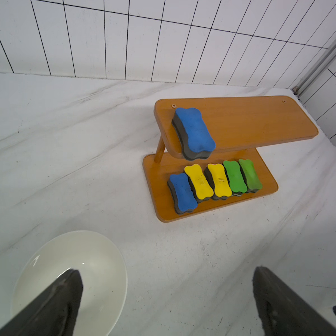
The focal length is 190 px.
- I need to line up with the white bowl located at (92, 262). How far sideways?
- Left: 9.8 centimeters.
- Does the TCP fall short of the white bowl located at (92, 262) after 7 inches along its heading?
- Nope.
